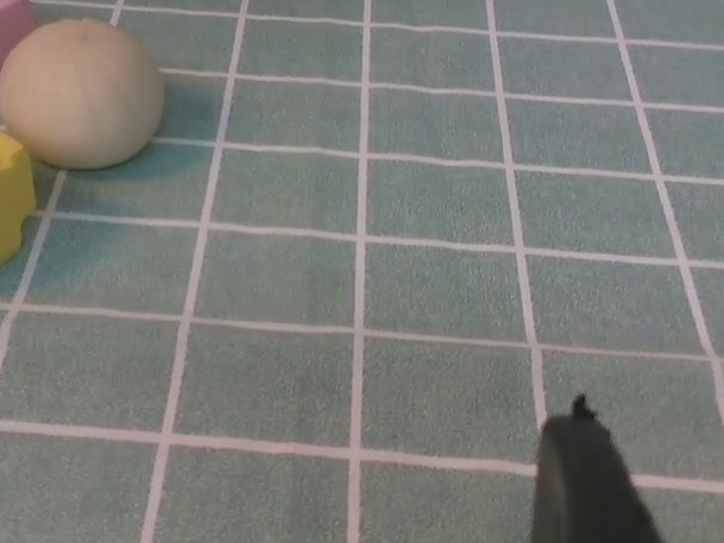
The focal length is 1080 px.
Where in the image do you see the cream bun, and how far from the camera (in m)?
(80, 94), 0.322 m

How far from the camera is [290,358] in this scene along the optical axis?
297 mm

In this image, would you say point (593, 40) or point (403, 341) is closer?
point (403, 341)

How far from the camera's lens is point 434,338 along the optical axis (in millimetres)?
307

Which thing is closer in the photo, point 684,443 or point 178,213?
point 684,443

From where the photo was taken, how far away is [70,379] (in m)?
0.285

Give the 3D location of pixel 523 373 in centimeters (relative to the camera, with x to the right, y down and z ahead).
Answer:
(4.4, 2.8, 30.0)

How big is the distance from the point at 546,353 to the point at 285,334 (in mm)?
72

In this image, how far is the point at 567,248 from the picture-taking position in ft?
1.106

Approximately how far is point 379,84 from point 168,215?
10.2 centimetres

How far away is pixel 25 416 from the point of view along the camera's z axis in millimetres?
275

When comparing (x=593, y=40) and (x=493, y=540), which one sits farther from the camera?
(x=593, y=40)

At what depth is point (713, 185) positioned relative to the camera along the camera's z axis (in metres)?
0.364

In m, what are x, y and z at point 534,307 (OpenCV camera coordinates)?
(0.050, 0.010, 0.318)

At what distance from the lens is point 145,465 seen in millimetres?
268

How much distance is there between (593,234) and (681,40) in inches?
4.85

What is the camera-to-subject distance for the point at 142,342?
0.295 metres

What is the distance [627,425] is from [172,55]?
210mm
